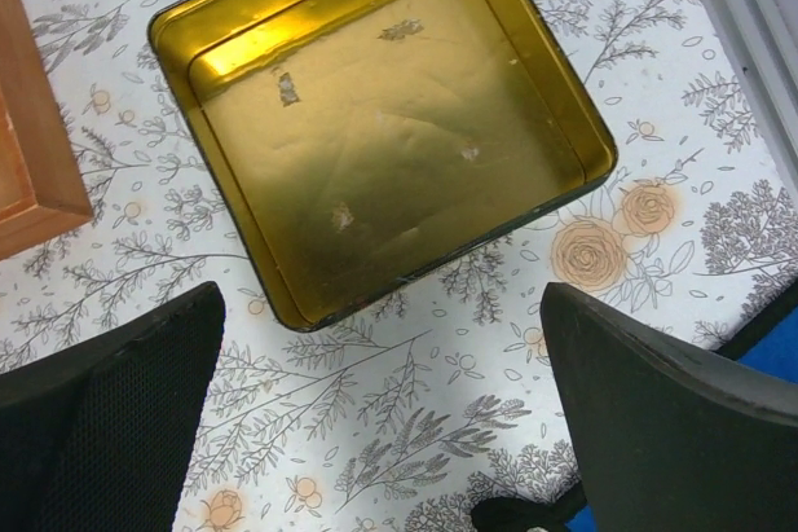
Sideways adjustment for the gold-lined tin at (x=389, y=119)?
right: 0.2 centimetres
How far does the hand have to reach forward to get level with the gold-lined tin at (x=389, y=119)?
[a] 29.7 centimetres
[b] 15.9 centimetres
b
